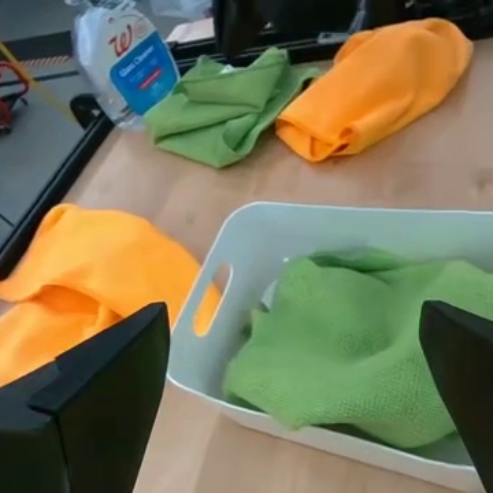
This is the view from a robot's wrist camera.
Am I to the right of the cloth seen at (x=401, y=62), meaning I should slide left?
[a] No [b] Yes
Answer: a
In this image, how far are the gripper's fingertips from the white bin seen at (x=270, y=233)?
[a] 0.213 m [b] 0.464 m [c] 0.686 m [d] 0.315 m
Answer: a
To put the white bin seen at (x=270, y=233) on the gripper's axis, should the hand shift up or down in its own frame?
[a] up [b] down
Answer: b
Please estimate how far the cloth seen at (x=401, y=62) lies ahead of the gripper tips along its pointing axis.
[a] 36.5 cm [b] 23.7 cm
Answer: a
